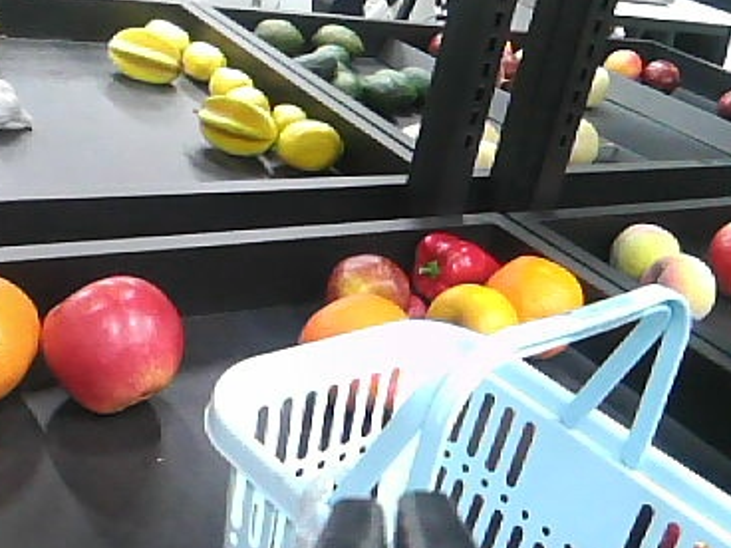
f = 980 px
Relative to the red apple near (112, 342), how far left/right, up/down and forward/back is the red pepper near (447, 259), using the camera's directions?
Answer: Right: 24.6 cm; up: 7.2 cm; forward: 27.8 cm.
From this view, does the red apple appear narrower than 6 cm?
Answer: No.
